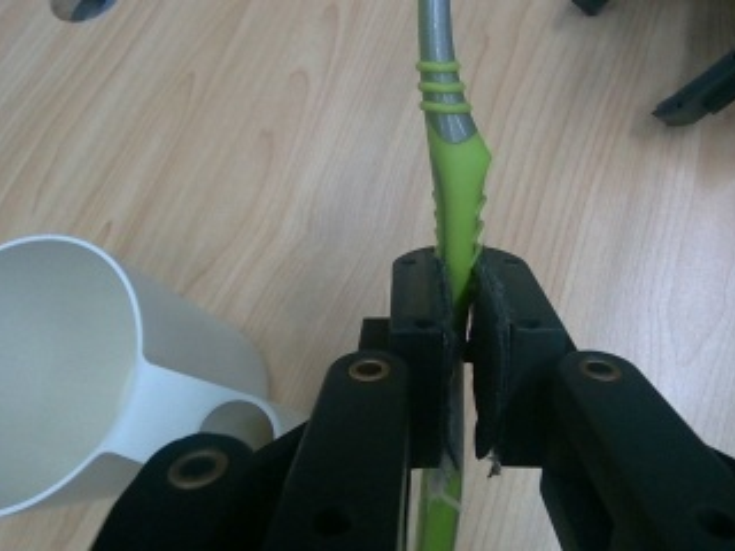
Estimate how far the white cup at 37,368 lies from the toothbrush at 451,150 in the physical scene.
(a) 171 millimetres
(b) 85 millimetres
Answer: a
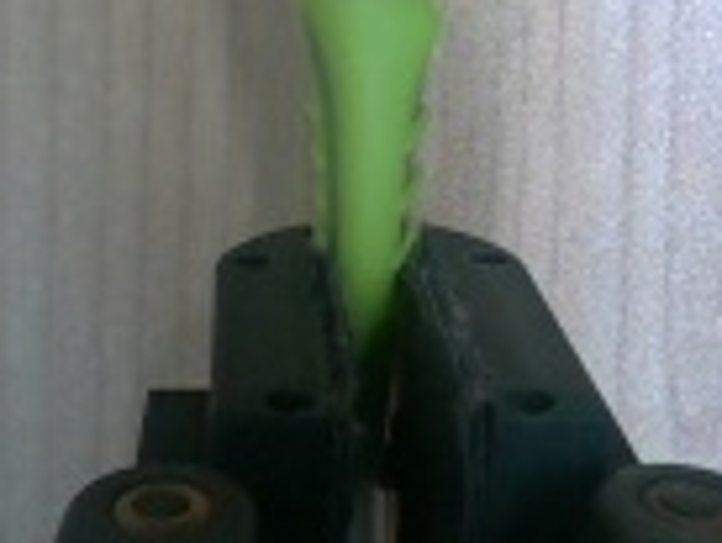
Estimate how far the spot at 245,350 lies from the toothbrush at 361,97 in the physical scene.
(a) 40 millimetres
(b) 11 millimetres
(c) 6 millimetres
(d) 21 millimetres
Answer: d
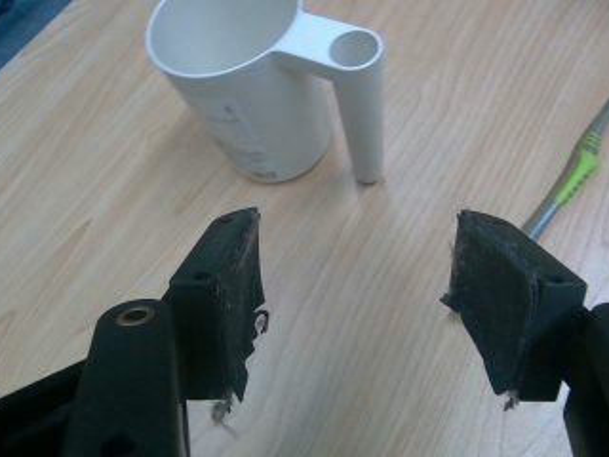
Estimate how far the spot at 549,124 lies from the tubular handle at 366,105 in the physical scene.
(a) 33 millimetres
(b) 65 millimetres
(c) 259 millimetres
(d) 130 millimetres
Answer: d
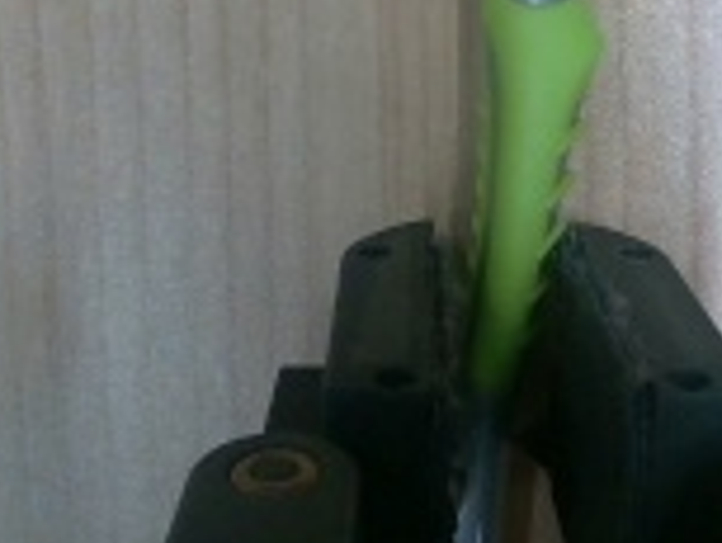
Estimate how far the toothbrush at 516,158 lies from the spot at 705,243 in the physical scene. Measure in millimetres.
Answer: 30 millimetres
